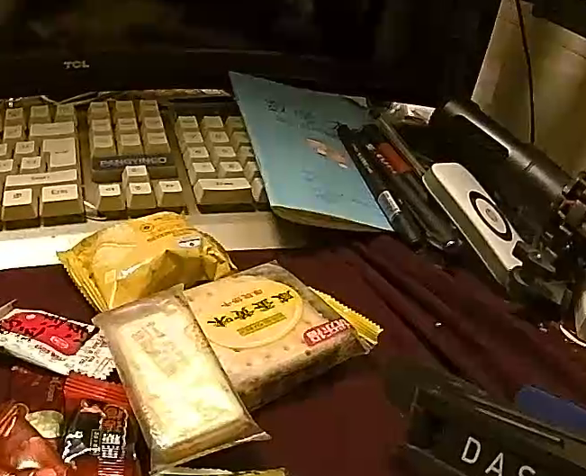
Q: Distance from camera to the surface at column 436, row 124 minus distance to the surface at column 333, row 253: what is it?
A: 6.5 centimetres
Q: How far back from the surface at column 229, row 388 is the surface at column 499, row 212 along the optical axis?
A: 17.7 centimetres
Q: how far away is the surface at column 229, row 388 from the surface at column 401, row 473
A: 8.2 centimetres
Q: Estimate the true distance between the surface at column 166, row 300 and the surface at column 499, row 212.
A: 25.4 centimetres
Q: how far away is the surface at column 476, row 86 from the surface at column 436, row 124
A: 15.7 centimetres
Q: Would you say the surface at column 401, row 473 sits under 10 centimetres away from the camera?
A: No
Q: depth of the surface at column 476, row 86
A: 52.8 centimetres
